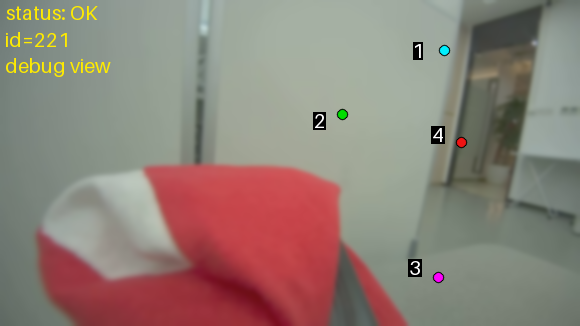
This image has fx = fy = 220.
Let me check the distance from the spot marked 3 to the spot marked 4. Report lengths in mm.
About 3781 millimeters.
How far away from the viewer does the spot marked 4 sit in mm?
About 3416 millimeters.
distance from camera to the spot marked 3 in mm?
About 507 millimeters.
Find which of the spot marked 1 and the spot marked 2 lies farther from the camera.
The spot marked 1.
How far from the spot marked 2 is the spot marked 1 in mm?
About 571 millimeters.
